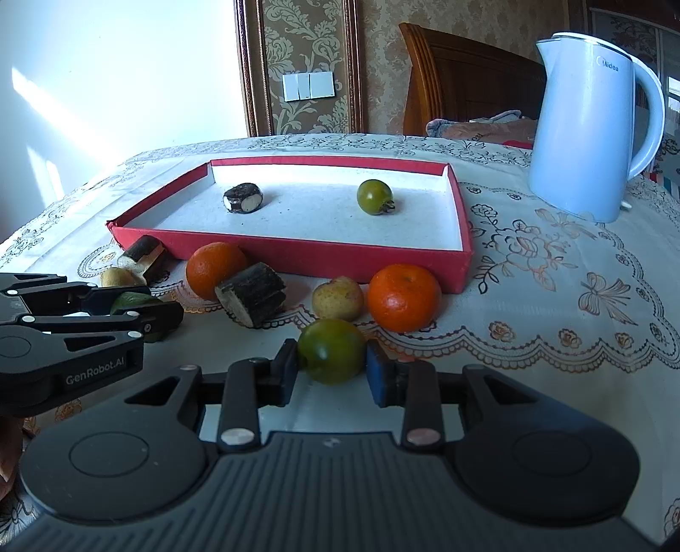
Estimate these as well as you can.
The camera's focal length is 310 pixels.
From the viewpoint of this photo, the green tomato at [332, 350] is 5.0 in away.
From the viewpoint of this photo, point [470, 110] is 45.4 in away.
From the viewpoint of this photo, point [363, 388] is 6.1 in away.
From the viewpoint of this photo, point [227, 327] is 7.7 in away.
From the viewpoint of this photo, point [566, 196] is 12.0 in away.
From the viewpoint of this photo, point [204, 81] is 30.4 in away.
